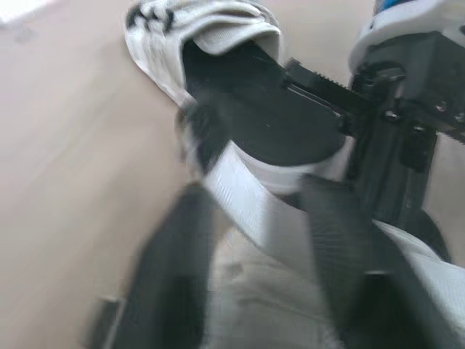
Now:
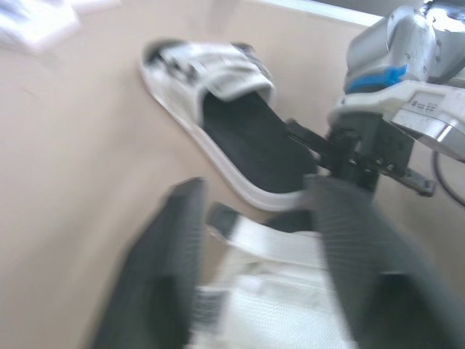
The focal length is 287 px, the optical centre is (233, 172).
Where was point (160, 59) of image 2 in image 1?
[140, 15]
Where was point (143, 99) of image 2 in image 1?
[127, 70]
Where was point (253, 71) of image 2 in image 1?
[252, 16]
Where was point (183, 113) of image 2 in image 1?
[166, 77]
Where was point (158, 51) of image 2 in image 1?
[138, 7]
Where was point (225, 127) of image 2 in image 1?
[218, 89]
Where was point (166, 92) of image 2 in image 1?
[147, 54]
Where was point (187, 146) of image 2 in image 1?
[177, 119]
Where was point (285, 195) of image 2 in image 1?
[296, 169]
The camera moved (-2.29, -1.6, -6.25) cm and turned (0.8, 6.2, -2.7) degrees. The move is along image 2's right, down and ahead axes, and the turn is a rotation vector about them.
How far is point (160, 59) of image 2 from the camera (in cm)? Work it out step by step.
In image 1: (140, 15)
Lens distortion: small
Without the rotation = (140, 15) rotated by (-0.8, -6.2, 2.7) degrees = (113, 9)
Disparity in y = 9 - 59 = -50 px
Pixels from centre = 9 - 172 = -163 px
Depth = (focal length * move down - pixels from centre * move ahead) / disparity = (287 * (-1.6) - (-163) * (-6.25)) / (-50) = (-459.2 - 1018.75) / (-50) = -1477.95 / (-50) = 29.6 cm
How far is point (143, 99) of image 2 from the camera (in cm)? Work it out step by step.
In image 1: (127, 70)
Lens distortion: small
Without the rotation = (127, 70) rotated by (-0.8, -6.2, 2.7) degrees = (96, 64)
Disparity in x = 96 - 143 = -47 px
Pixels from centre = 96 - 233 = -137 px
Depth = (focal length * move right - pixels from centre * move ahead) / disparity = (287 * (-2.29) - (-137) * (-6.25)) / (-47) = (-657.23 - 856.25) / (-47) = -1513.48 / (-47) = 32.2 cm
